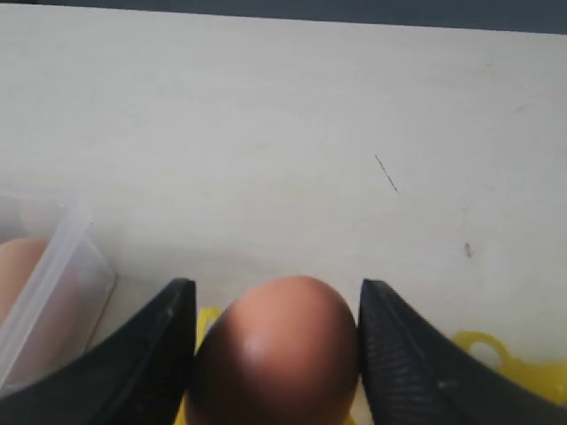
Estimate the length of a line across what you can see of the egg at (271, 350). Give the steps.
Actual size ≈ 3.9 cm
Edges: (198, 350), (357, 350)
Size in the image = 357 - 198 = 159 px
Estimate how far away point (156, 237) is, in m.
0.219
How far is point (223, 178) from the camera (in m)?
0.239
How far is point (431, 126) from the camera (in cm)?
25.2
